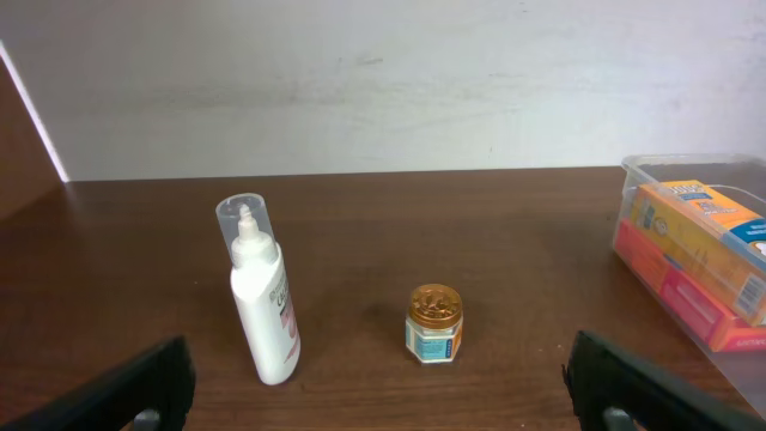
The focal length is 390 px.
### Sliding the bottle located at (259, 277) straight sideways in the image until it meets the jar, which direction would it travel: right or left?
right

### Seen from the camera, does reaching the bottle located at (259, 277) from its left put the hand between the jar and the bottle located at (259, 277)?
no

